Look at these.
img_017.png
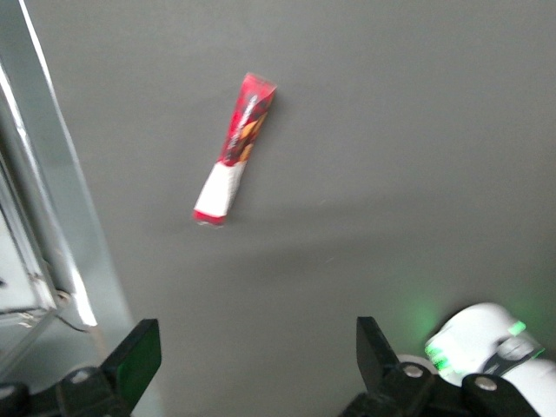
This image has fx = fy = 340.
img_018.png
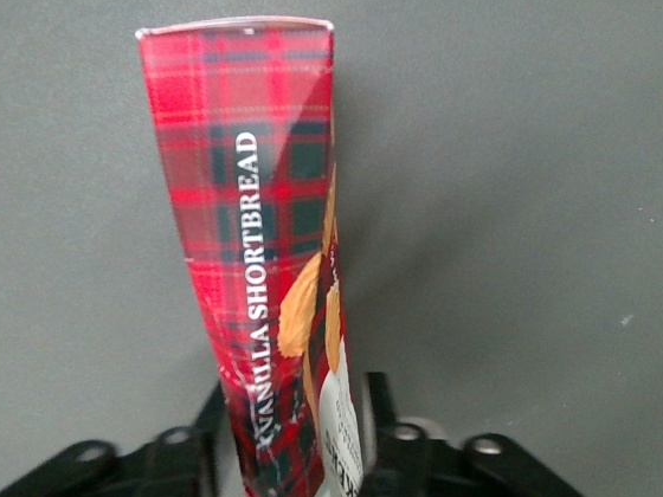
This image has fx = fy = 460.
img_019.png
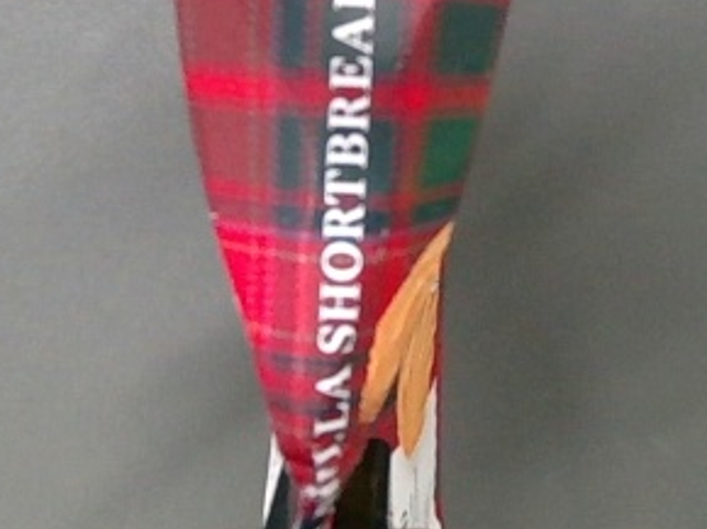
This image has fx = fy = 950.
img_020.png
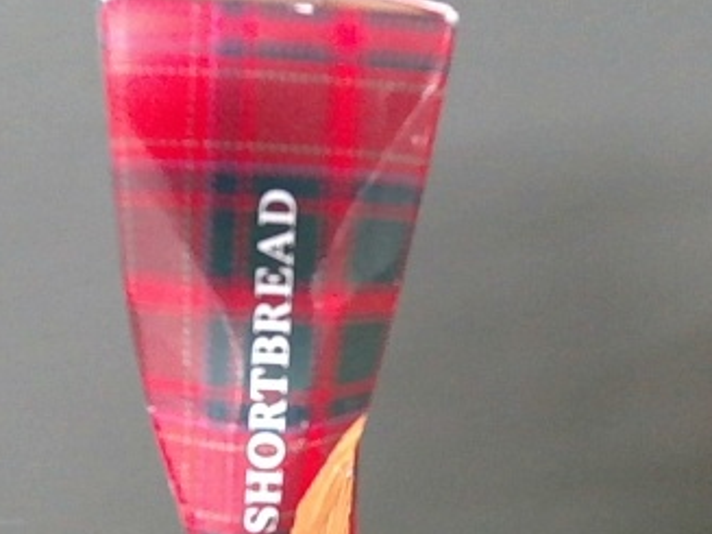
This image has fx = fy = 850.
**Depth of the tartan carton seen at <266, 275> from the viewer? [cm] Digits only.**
10.5

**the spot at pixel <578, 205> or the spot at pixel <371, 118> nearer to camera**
spot at pixel <371, 118>

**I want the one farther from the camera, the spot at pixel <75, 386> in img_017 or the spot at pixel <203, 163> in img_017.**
spot at pixel <203, 163> in img_017

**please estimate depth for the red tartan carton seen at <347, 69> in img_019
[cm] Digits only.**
10.3

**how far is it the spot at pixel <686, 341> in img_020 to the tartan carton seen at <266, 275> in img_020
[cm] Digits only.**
54.5

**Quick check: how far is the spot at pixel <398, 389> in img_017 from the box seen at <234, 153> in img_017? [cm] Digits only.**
38.8

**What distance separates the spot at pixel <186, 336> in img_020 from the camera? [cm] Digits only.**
10.6

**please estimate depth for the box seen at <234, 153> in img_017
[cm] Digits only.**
44.8

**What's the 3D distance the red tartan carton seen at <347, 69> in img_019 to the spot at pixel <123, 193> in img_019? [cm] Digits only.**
16.2

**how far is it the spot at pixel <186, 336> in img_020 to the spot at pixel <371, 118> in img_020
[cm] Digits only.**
3.5

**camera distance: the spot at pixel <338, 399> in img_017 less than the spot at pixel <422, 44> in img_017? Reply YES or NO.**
NO

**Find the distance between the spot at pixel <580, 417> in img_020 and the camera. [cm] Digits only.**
60.1

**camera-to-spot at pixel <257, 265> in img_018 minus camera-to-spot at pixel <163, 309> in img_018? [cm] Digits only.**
-12.3

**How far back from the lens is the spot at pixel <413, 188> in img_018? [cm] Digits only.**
21.1

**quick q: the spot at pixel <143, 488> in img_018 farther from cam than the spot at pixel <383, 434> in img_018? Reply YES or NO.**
NO

